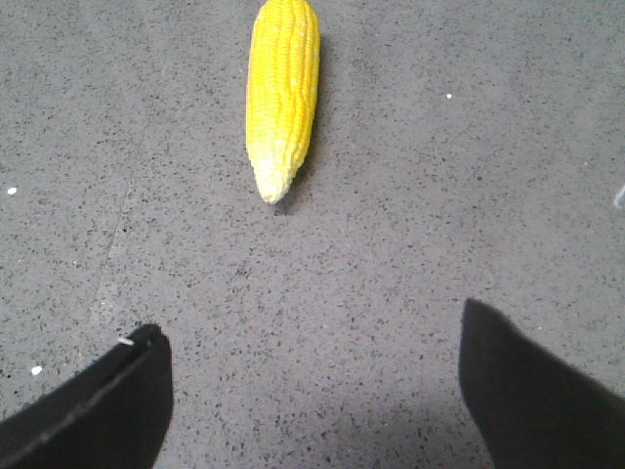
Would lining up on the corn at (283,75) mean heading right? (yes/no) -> no
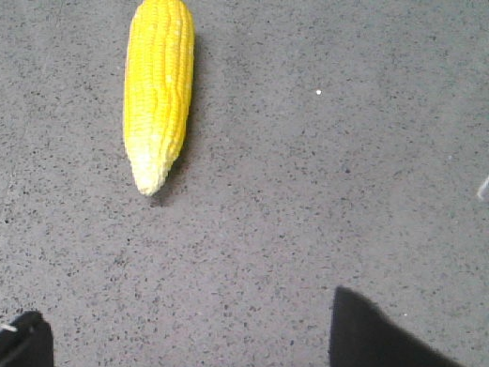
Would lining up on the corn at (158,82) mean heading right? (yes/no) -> no
